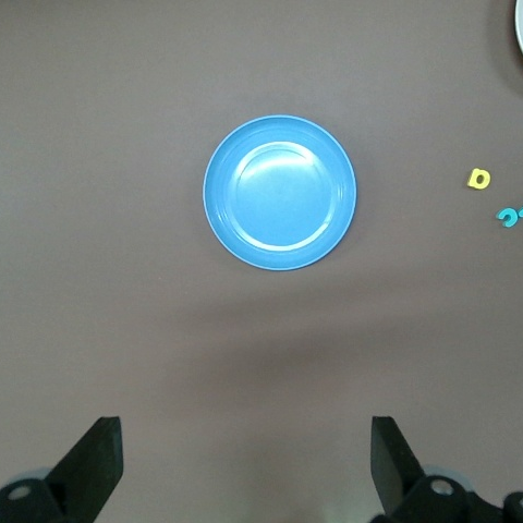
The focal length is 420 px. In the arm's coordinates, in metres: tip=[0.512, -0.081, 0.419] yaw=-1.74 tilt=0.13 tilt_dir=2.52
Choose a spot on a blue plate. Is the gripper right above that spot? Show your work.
Blue plate: at (279, 182)
Where the gripper would land: (285, 249)
Error right in the picture ≈ -0.007 m
Error up in the picture ≈ 0.088 m
Picture right, in the arm's axes = (cos(yaw), sin(yaw)) = (cos(-1.74), sin(-1.74)) = (-0.168, -0.986)
Picture up, in the arm's axes = (-sin(yaw), cos(yaw)) = (0.986, -0.168)
Move = error right × picture right + error up × picture up = -0.007 × (-0.168, -0.986) + 0.088 × (0.986, -0.168) = (0.088, -0.008) m
Goal = tip + move = (0.512, -0.081) + (0.088, -0.008) = (0.600, -0.089) m
Distance to move = √(0.088² + (-0.008)²) = 0.088 m
Lined up (within 0.02 m)? 0.088 ≥ 0.02, so no
